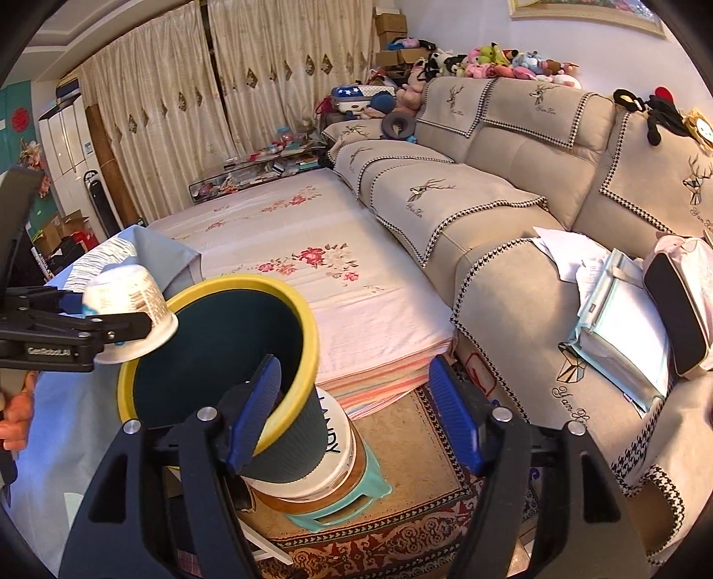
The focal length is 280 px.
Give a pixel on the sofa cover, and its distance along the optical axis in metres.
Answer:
(574, 401), 0.352 metres

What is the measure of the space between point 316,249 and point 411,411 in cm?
79.6

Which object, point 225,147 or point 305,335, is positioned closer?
point 305,335

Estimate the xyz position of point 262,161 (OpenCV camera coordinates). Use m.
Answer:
(-0.796, -1.133, 2.102)

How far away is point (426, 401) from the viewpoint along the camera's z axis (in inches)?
32.89

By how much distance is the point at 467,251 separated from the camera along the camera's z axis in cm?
71.0

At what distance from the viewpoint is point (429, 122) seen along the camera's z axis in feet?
4.991

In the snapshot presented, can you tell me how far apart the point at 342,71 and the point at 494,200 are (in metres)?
2.255

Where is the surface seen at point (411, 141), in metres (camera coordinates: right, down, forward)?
(0.408, -1.058, 1.701)

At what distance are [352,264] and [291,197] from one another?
0.974 metres

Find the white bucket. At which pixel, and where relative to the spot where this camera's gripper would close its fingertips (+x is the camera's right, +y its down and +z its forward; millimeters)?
(332, 450), offset (-35, 213, 248)

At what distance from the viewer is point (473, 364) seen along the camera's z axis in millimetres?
769

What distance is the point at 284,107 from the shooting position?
2165 mm

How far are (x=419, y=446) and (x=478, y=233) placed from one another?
0.663m

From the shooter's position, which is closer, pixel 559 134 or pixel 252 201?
pixel 559 134

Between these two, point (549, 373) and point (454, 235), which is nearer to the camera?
point (549, 373)

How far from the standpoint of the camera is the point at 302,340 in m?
0.242

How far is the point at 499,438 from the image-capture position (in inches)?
2.48

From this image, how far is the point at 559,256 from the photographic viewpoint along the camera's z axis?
0.546 meters
